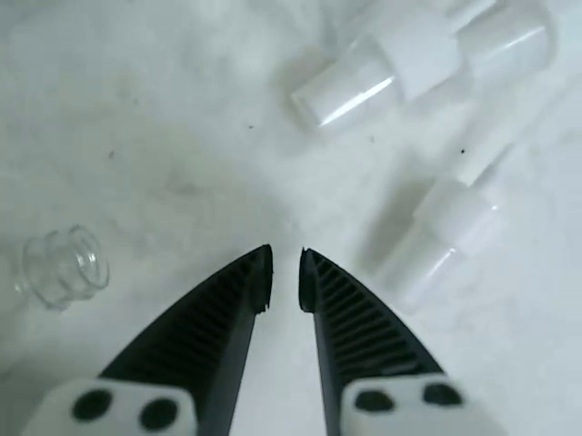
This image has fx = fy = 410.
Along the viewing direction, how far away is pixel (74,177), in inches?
5.0 in
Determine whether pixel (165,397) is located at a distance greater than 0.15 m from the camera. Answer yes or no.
No
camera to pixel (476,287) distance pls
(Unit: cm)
15.2 cm
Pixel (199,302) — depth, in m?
0.106 m
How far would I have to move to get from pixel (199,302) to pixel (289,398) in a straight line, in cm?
6.9 cm
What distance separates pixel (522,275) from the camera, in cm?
15.4 cm
